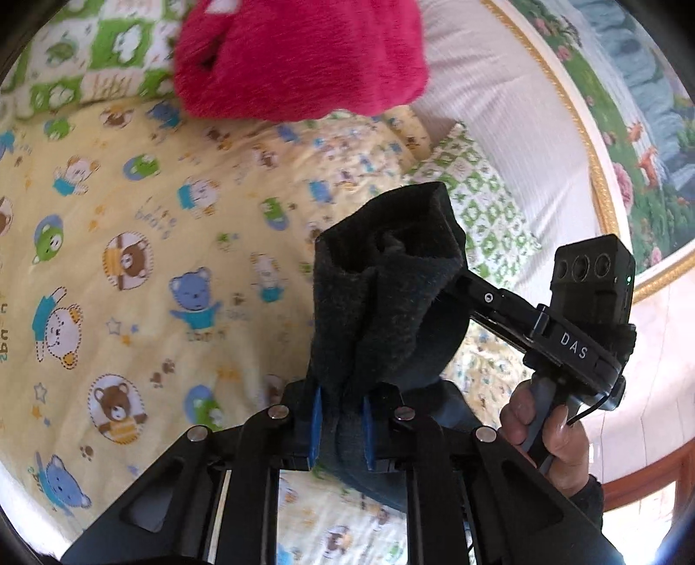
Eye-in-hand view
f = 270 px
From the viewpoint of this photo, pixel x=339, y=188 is 0.293 m away.
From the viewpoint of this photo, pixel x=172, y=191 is 0.149 m away.
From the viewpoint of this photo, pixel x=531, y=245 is 0.537 m away.
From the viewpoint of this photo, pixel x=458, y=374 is 0.393 m away.
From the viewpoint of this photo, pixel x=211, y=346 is 0.139 m away.
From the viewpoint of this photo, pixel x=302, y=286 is 0.207 m away.
